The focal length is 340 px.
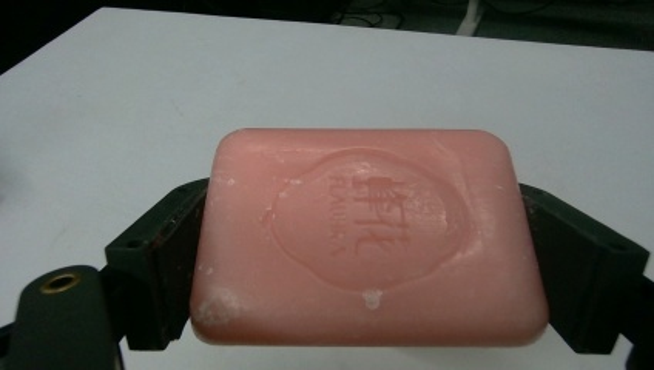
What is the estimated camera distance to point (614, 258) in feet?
0.203

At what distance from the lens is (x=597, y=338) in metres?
0.067

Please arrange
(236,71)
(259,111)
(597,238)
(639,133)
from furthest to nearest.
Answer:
(236,71) → (259,111) → (639,133) → (597,238)

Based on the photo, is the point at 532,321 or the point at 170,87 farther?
the point at 170,87

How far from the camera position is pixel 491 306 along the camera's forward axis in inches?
2.69

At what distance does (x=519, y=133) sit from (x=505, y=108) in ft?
0.096

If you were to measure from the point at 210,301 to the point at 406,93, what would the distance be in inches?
10.96

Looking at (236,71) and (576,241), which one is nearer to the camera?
(576,241)

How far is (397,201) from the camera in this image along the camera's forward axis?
0.076m

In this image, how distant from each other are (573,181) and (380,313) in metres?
0.228

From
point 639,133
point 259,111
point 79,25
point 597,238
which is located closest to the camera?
point 597,238

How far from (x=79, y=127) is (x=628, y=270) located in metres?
0.443

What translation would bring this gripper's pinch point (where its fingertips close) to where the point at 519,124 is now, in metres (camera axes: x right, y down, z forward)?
(0.145, -0.055, 0.153)

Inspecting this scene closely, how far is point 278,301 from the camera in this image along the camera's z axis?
0.225ft

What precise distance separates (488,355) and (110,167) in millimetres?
334

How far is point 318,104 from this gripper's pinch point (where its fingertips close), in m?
0.221

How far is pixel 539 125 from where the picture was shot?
26.2cm

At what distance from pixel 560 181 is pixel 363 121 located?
6.07 inches

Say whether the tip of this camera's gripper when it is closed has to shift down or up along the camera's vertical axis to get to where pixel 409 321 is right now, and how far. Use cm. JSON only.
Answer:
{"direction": "down", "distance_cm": 2.1}

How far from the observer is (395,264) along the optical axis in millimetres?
71

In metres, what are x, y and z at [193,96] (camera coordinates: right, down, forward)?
(-0.141, -0.094, 0.355)

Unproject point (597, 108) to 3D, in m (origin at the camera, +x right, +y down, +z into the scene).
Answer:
(0.215, -0.060, 0.263)

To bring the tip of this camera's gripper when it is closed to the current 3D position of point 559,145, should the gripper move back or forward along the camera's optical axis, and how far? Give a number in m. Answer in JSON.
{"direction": "forward", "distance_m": 0.136}

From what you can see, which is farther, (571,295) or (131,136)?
(131,136)

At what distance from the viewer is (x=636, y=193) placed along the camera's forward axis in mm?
217

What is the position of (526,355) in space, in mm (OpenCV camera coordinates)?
(105, 89, 174)

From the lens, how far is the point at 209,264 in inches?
2.85
